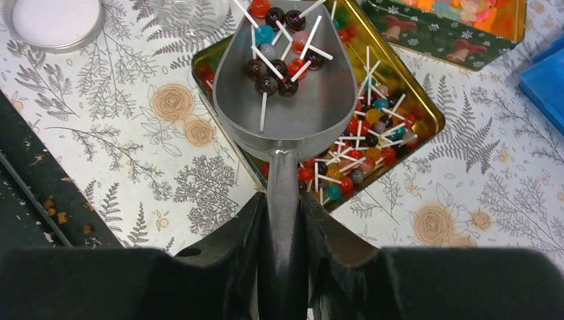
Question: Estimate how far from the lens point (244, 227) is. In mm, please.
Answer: 97 millimetres.

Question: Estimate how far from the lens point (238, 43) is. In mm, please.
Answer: 189 millimetres.

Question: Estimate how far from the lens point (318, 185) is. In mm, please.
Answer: 267 millimetres.

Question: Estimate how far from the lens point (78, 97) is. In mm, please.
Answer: 273 millimetres.

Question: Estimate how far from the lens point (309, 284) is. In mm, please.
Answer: 107 millimetres.

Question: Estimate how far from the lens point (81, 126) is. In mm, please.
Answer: 268 millimetres.

